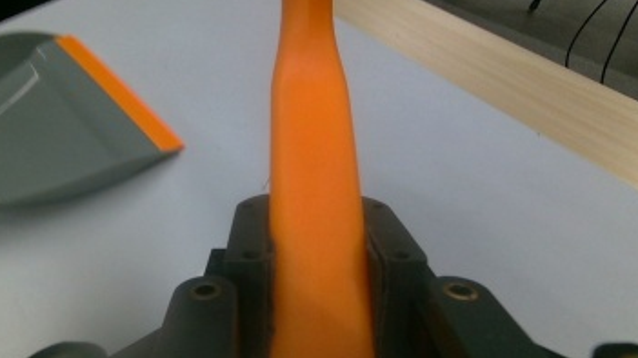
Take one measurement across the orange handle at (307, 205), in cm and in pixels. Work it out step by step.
Actual size ≈ 2.1 cm
Opposite edges: (270, 207), (360, 204)
Size in pixels = sqrt((360 - 270)^2 + (207 - 204)^2) = 90 px
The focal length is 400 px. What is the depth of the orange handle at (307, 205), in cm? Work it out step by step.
Depth = focal length * actual size / size in pixels = 400 * 2.1 / 90 = 9.3 cm
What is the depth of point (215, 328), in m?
0.061
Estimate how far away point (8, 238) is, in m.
0.231
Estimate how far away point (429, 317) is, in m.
0.068
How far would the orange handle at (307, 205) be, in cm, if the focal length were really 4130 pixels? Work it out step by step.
Depth = focal length * actual size / size in pixels = 4130 * 2.1 / 90 = 96.4 cm
